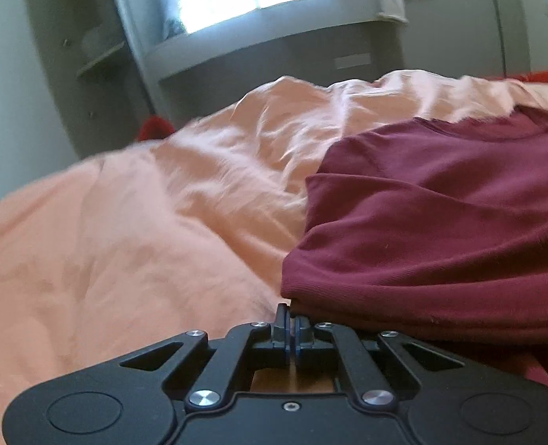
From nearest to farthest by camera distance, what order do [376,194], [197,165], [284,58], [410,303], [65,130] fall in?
[410,303]
[376,194]
[197,165]
[65,130]
[284,58]

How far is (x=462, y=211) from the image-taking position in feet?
0.566

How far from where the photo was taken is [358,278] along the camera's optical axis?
14.9 centimetres

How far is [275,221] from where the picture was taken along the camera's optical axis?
255mm

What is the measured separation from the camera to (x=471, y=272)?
0.130 metres

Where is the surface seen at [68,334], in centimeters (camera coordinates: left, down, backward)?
(15.2, 7.8, -16.7)

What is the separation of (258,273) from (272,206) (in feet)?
0.240

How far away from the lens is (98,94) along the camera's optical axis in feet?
5.269

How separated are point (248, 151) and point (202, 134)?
16.0 centimetres

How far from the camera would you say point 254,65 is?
1.840 m

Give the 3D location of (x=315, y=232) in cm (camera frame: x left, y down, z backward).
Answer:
(-2.8, 0.7, -20.3)

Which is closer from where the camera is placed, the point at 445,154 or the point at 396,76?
the point at 445,154

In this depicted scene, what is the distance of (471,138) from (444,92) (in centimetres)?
16.4

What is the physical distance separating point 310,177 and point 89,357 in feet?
0.756

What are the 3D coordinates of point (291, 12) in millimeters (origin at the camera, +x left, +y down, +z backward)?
(-72, -1111, -1263)

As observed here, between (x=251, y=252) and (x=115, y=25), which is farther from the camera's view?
(x=115, y=25)

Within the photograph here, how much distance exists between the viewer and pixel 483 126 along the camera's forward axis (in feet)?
0.861

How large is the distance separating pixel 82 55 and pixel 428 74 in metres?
2.014

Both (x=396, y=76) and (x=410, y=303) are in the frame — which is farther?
(x=396, y=76)

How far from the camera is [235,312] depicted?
6.07 inches

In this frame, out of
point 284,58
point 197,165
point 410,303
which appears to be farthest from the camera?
point 284,58

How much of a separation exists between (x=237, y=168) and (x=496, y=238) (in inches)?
11.09

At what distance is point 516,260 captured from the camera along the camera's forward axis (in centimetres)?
12.0
